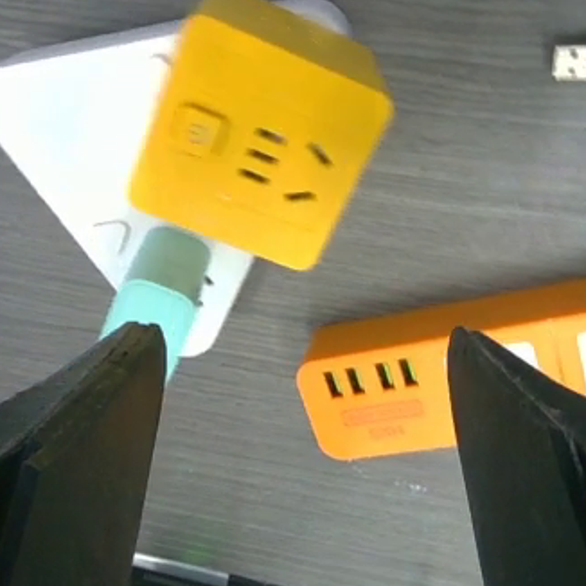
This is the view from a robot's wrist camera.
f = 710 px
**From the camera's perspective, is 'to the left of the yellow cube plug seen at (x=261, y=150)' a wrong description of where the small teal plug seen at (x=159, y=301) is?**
No.

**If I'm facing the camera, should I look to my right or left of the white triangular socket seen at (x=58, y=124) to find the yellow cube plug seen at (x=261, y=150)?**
Left.

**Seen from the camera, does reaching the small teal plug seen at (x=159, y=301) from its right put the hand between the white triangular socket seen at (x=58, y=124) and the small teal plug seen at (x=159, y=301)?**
No.

